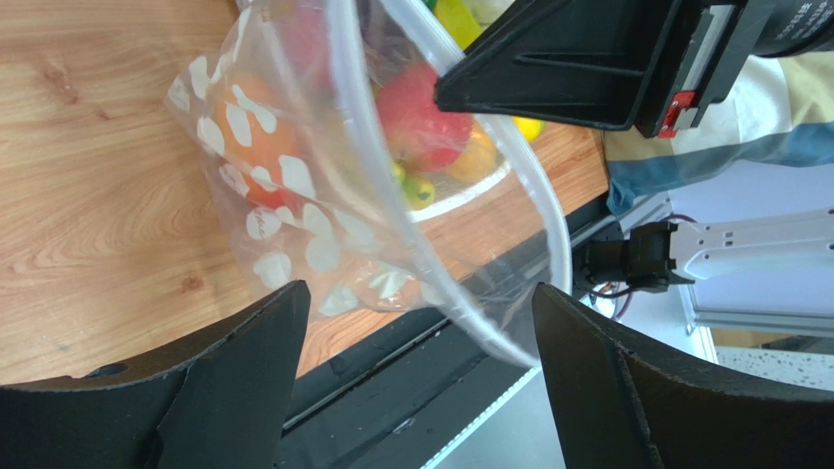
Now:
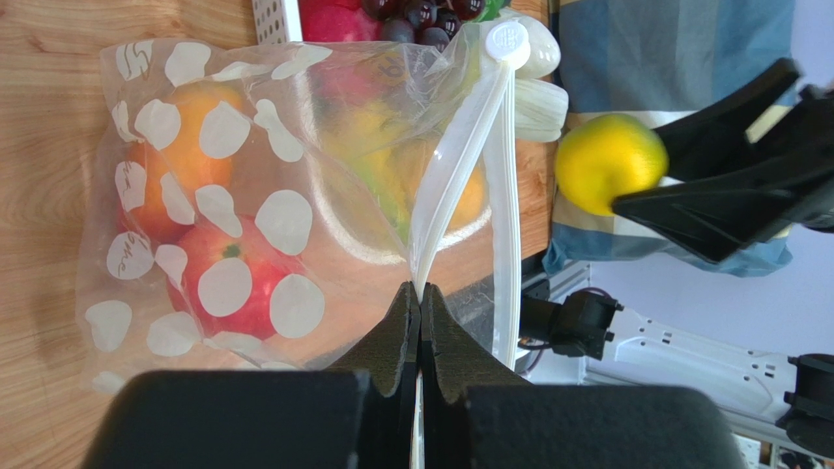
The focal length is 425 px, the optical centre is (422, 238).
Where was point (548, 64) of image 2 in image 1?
out of view
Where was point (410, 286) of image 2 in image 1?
moved
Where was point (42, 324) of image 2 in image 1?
[152, 322]
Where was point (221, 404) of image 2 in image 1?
on the gripper
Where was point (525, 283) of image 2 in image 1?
[588, 229]
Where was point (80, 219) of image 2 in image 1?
[160, 238]
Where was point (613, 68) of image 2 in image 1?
out of view
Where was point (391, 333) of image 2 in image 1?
on the gripper
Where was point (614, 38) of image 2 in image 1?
out of view
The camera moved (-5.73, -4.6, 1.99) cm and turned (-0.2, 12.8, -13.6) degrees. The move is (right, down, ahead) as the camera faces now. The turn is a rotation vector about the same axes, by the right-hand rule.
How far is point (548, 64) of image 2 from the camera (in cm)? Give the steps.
Same point in image 1: out of view, so can't triangulate
Depth ≈ 35.3 cm
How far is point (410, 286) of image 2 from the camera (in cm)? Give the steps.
Same point in image 1: it moved, so can't triangulate
Depth ≈ 13.4 cm
